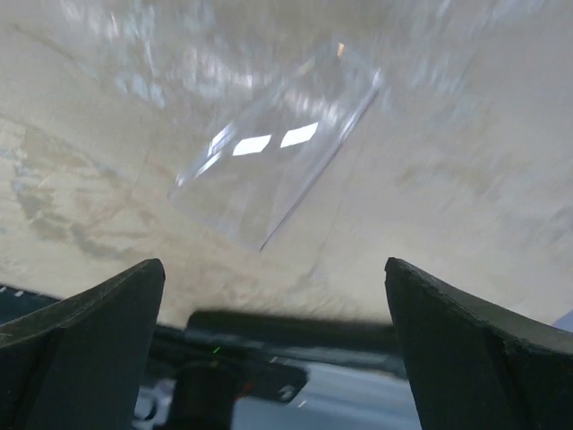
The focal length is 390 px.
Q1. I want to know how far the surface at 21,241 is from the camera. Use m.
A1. approximately 0.300 meters

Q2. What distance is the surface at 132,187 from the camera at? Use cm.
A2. approximately 26.2 centimeters

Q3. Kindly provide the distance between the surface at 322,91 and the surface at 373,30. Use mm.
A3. approximately 39 millimeters

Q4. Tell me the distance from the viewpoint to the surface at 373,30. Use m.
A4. approximately 0.195 meters

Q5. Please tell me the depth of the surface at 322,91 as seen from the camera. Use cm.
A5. approximately 21.5 centimeters

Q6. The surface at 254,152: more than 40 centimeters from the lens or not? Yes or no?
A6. no

